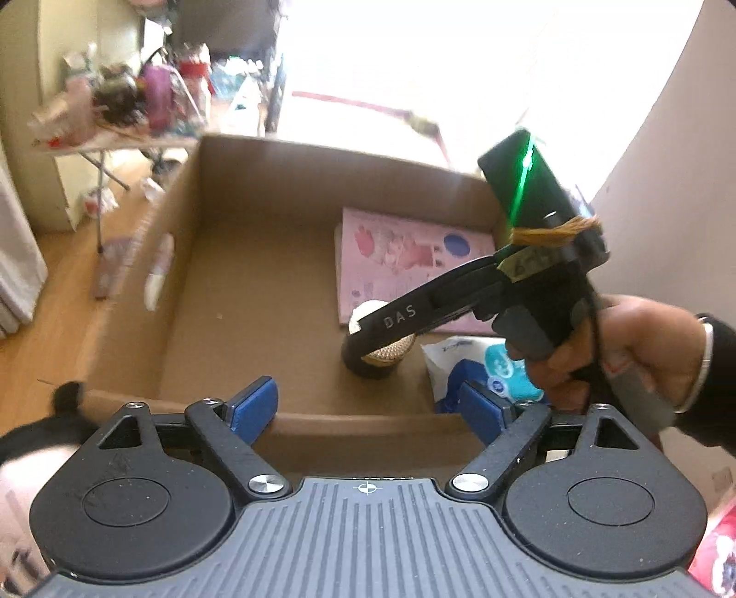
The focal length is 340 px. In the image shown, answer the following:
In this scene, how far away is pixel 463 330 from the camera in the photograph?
0.340 meters

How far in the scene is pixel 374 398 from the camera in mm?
288

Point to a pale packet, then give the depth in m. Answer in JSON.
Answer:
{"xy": [488, 364], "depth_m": 0.281}

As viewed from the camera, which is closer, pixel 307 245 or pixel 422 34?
pixel 307 245

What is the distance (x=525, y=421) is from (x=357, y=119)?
2.177 metres

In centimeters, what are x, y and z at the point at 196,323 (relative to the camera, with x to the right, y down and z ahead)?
(-15.5, 1.8, 28.4)

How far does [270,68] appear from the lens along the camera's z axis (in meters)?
1.065

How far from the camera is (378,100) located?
6.740 feet

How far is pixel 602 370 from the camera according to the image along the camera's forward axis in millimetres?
167

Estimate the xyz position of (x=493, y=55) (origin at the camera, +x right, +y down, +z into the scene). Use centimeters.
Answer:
(76.2, -150.4, 159.2)

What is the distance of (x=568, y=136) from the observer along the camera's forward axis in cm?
128.9

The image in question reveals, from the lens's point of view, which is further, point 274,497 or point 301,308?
point 301,308

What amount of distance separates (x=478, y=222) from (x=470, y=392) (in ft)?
1.011

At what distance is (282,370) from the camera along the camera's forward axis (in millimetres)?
283

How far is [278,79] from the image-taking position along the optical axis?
1.094 metres

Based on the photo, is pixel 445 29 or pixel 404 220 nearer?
pixel 404 220

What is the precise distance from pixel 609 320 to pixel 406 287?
0.212 m

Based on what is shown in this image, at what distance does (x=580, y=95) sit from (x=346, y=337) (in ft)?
5.450
